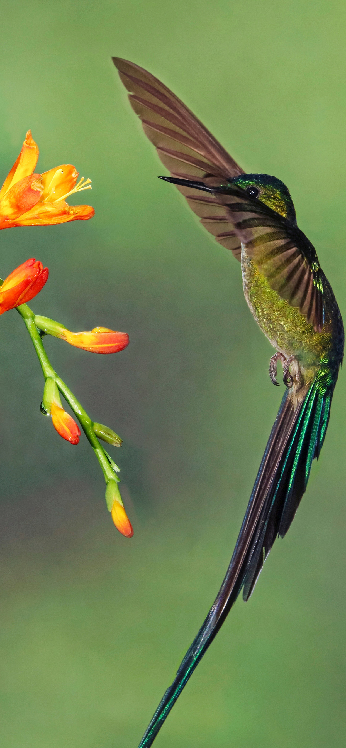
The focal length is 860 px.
(1) Okay, and how long is the orange flower located at (85, 338)? Give it in inches. Digits only.
Solution: 1.0
(2) For my lab report, what is the width of the green flower stem? Give it in inches. Digits only.
Solution: 0.1
(3) What's the distance from my viewpoint to the green flower stem? Give it in inches. Digits only.
Solution: 9.1
